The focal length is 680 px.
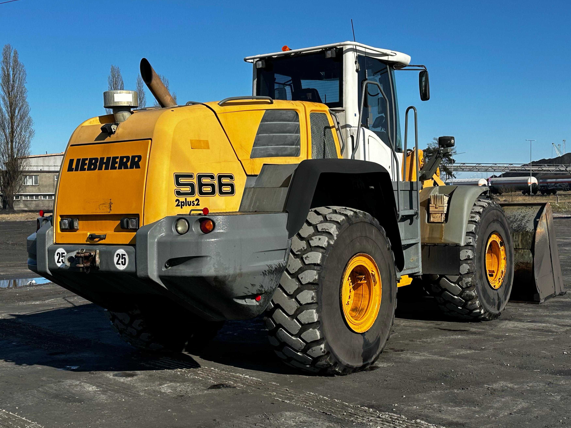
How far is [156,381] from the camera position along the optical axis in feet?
18.1

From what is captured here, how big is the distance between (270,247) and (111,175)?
53.6 inches

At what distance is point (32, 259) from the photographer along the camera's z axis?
566 cm

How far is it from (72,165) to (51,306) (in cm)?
484

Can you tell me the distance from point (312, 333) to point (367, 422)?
92 centimetres

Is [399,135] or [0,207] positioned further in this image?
[0,207]

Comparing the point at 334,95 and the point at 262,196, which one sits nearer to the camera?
the point at 262,196

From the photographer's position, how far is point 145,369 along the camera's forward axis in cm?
593

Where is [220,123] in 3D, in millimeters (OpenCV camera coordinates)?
(-507, -711, 5290)

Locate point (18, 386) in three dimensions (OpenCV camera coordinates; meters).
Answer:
(-2.12, 1.37, 5.45)

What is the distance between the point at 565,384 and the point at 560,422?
37.0 inches

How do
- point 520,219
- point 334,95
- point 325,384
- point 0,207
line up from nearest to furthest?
point 325,384 → point 334,95 → point 520,219 → point 0,207

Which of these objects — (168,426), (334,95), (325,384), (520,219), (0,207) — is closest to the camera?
(168,426)

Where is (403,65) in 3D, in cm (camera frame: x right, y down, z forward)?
(131, -165, 743)

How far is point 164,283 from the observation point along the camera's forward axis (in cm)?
470

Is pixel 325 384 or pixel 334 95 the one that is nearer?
pixel 325 384

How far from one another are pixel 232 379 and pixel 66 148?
231cm

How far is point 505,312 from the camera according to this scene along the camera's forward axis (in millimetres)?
8426

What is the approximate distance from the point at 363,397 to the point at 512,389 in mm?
1131

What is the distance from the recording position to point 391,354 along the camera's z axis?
20.4 feet

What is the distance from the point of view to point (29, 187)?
66.8 m

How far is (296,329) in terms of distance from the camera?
16.6 ft

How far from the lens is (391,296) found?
5.91 meters
